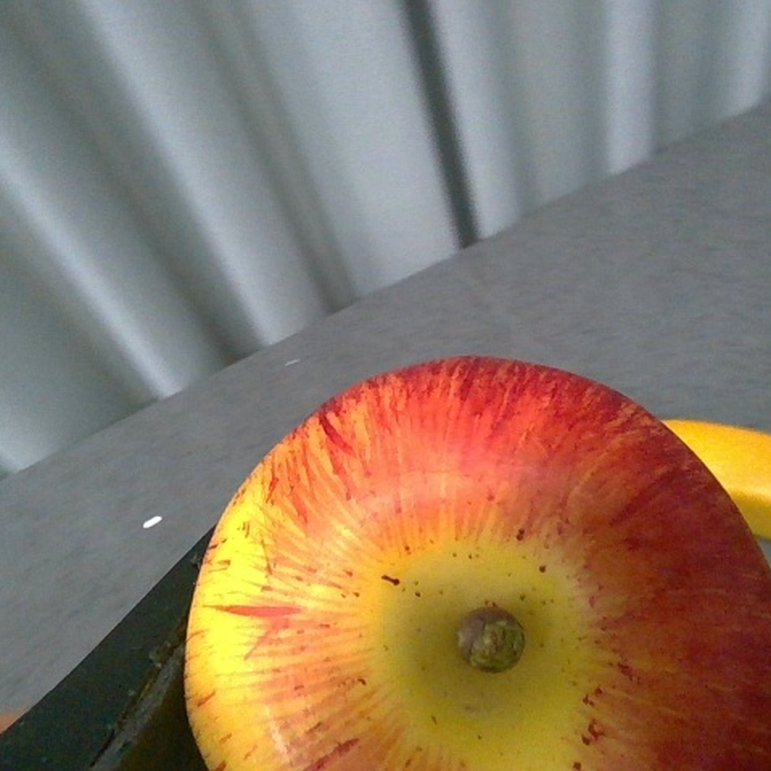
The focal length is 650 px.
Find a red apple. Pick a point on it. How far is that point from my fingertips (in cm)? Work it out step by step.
Where the fingertips would meet: pixel (443, 529), depth ≈ 10.2 cm
Red apple: pixel (494, 580), depth ≈ 6.5 cm
Ahead = object depth - fingertip depth = 6.5 - 10.2 = -3.7 cm
Right of the fingertips ≈ 0.2 cm
Down from the fingertips ≈ -0.2 cm
Straight-line distance = sqrt(ahead^2 + right^2 + down^2) = sqrt((-3.7)^2 + 0.2^2 + (-0.2)^2) = 3.7 cm
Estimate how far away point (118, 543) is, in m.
0.36
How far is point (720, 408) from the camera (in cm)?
31.2
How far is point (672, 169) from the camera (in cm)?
46.9
